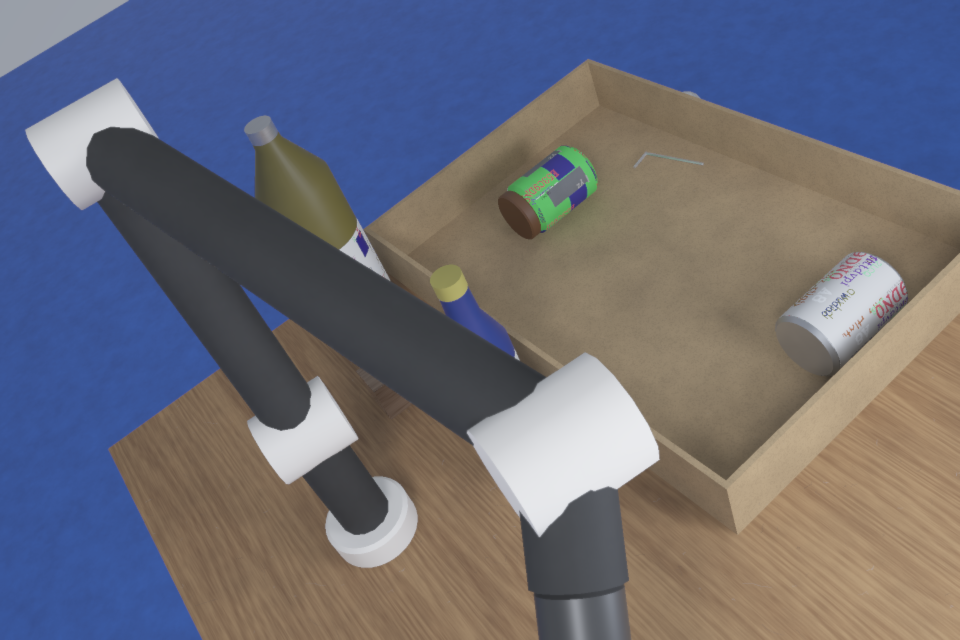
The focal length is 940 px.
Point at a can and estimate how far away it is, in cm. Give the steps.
Position in the image: (841, 313)
Opposite edges: (793, 359), (890, 265)
Size in pixels = sqrt((890 - 793)^2 + (359 - 265)^2) = 135 px
Physical size: about 12.5 cm
Distance = focal length * physical size / size in pixels = 940 * 12.5 / 135 = 87.0 cm
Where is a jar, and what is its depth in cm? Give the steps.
Position in the image: (548, 192)
Opposite edges: (508, 224), (587, 160)
Size in pixels = sqrt((587 - 508)^2 + (224 - 160)^2) = 102 px
Physical size: about 12.6 cm
Distance = focal length * physical size / size in pixels = 940 * 12.6 / 102 = 116.1 cm
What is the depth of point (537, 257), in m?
1.164
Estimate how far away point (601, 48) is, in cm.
316.7
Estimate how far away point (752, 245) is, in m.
1.064
